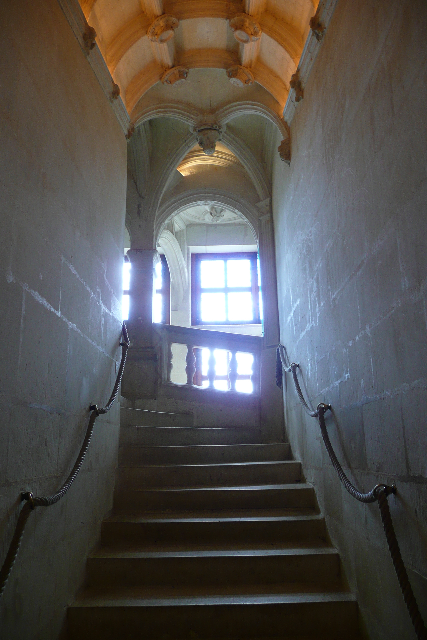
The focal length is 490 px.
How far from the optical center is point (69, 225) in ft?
8.58

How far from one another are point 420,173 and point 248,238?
805 centimetres

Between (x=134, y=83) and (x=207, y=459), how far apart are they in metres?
3.33

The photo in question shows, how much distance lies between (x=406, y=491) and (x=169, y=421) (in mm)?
3432

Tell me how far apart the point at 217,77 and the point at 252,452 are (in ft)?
12.1

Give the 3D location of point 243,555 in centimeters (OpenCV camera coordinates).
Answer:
(18, 138, 285)

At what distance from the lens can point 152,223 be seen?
20.7ft

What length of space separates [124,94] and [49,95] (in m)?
1.91

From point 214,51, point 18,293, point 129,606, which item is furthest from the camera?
point 214,51

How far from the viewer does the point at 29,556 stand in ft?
6.55

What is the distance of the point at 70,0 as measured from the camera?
2.82 m

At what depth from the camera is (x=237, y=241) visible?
31.9ft

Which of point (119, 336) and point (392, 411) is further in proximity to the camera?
point (119, 336)

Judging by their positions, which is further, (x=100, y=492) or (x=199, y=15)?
(x=199, y=15)

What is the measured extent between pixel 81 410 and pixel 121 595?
1.02 m

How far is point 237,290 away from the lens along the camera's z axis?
10125mm

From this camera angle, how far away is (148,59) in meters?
4.27

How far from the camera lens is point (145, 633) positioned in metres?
2.46

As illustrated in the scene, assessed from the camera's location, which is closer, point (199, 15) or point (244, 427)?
point (199, 15)

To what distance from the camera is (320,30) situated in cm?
311

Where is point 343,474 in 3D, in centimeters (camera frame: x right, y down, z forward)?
(65, 77, 242)

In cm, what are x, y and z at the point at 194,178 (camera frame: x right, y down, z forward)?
(-27, -201, 688)

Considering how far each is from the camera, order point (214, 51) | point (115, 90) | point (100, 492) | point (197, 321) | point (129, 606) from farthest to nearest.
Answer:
point (197, 321), point (214, 51), point (115, 90), point (100, 492), point (129, 606)
